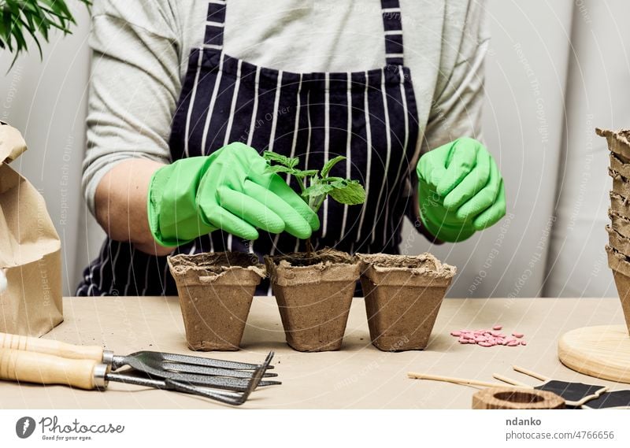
The seedling plant width? ~96 mm
How far away from the viewer does the seedling plant sit? ~1001 mm
